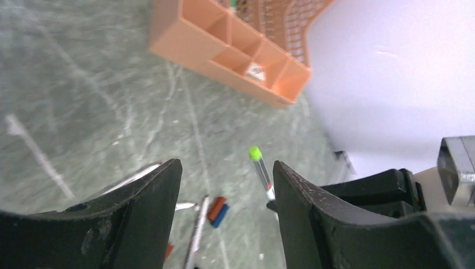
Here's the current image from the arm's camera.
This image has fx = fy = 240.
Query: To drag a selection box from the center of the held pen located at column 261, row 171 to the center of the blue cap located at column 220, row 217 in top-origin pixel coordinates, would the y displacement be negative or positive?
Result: positive
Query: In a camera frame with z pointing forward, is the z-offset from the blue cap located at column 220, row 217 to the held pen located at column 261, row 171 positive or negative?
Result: negative
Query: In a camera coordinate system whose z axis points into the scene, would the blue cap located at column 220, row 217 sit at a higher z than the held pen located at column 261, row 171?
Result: yes
